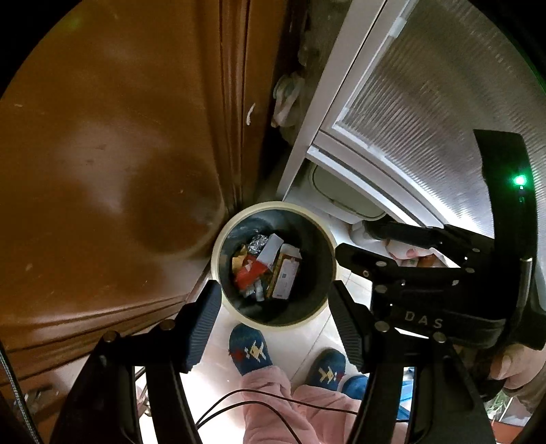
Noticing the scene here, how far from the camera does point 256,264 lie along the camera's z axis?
1.651 feet

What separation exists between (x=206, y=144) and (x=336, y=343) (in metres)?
0.628

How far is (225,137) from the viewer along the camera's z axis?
0.181m

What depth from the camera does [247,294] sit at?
1.644 feet

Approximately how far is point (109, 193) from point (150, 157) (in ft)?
0.106

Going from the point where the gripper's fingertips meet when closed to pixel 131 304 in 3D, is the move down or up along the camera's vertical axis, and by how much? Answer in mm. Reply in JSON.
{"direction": "down", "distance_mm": 37}

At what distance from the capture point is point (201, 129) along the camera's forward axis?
13.6cm

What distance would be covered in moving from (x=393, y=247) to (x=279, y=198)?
0.322 meters

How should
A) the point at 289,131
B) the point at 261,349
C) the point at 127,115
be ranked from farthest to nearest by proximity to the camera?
the point at 261,349 → the point at 289,131 → the point at 127,115

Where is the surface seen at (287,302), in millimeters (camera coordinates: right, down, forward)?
(37, 178, 498)

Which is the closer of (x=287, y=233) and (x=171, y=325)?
(x=171, y=325)

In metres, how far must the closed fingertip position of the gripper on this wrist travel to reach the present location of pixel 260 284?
0.391

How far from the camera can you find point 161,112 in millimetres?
87

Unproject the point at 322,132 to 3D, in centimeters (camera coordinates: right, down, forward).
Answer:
(5.7, -10.9, 21.5)

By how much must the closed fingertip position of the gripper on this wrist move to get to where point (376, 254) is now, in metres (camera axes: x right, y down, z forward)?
(0.072, -0.018, 0.002)

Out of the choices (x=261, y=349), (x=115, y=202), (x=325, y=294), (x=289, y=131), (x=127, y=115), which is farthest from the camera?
(x=261, y=349)

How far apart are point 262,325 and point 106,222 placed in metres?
0.293

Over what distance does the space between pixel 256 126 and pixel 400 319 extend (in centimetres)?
23.7

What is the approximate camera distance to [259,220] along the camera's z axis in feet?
1.487

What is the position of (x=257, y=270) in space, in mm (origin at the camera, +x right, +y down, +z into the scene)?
(-37, 97, 500)

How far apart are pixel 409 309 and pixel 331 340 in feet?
1.844

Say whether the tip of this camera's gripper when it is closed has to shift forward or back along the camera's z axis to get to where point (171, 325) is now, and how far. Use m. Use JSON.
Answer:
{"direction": "back", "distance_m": 0.054}

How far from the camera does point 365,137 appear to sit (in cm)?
19.7

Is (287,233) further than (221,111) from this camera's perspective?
Yes

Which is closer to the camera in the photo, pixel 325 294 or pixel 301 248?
pixel 325 294

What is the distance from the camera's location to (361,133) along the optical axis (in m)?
0.195

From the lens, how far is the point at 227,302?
13.04 inches
